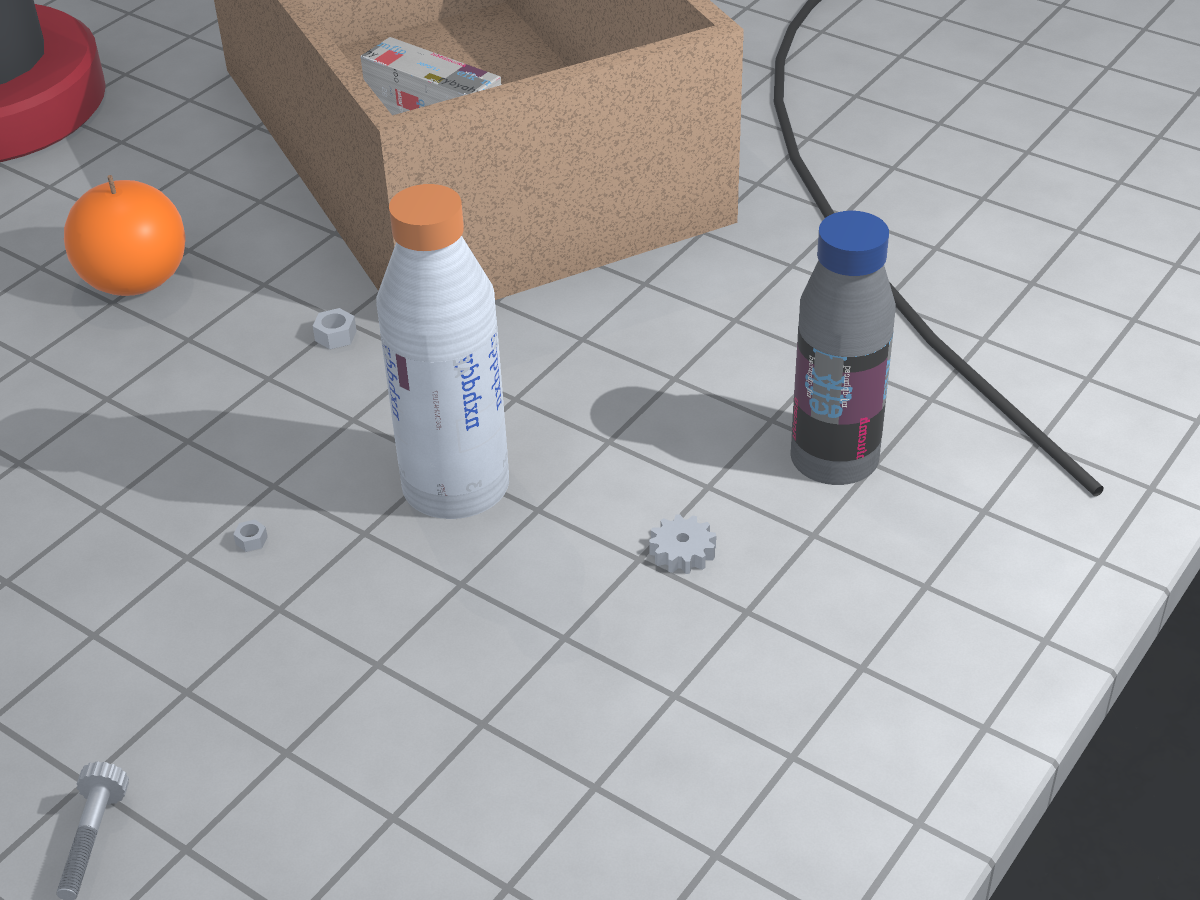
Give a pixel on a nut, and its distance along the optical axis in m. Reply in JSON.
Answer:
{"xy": [334, 328], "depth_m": 0.919}

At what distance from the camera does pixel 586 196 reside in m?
0.935

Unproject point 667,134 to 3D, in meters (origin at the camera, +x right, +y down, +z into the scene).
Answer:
(0.035, -0.165, 0.935)

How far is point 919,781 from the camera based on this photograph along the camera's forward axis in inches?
27.95

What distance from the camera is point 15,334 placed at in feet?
3.079

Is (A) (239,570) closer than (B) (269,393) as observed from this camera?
Yes

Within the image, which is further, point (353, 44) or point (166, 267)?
point (353, 44)

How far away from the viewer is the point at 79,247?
92.6 cm

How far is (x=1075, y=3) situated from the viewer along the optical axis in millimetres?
1170

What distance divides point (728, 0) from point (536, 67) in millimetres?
152

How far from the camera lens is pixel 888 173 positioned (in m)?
1.029

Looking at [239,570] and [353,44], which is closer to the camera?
[239,570]

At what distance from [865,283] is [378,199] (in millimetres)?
265

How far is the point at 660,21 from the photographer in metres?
0.978

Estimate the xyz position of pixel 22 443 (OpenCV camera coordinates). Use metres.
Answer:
(-0.282, -0.003, 0.874)

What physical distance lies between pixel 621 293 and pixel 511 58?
0.828 ft

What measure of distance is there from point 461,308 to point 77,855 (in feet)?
0.873

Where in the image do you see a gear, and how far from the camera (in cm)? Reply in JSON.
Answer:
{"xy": [682, 544], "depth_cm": 80.0}

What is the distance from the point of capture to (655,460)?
0.853 m
